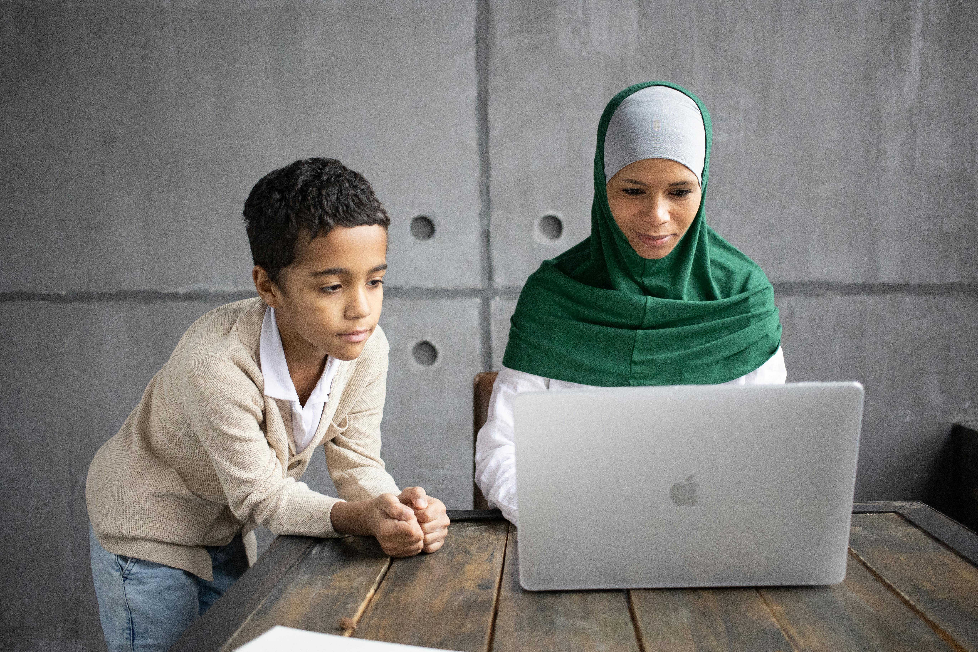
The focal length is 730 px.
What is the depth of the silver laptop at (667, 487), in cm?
79.7
